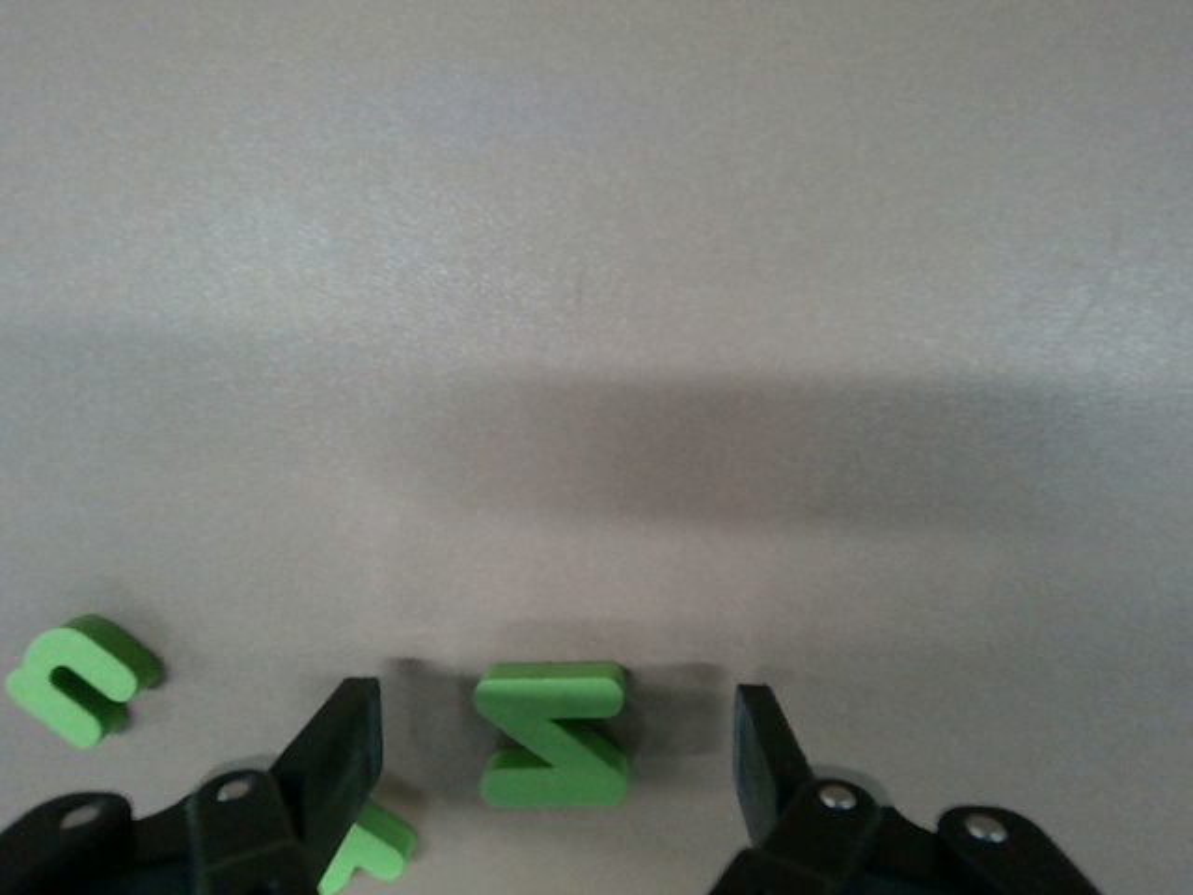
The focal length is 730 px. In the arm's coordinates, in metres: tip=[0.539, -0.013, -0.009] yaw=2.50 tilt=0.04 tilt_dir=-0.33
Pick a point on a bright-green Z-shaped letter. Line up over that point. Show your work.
Bright-green Z-shaped letter: pixel (545, 703)
Where the gripper would land: (557, 728)
Offset right in the image ~ -0.001 m
Offset up in the image ~ 0.011 m
Image right, in the arm's axes = (cos(yaw), sin(yaw)) = (cos(2.50), sin(2.50)) = (-0.801, 0.598)
Image up, in the arm's axes = (-sin(yaw), cos(yaw)) = (-0.598, -0.801)
Move = offset right * image right + offset up * image up = -0.001 * (-0.801, 0.598) + 0.011 * (-0.598, -0.801) = (-0.006, -0.009) m
New position = tip + move = (0.539, -0.013) + (-0.006, -0.009) = (0.533, -0.022) m
Distance to move = sqrt((-0.006)**2 + (-0.009)**2) = 0.011 m
Lined up to begin with (within 0.02 m)? 0.011 < 0.02, so yes
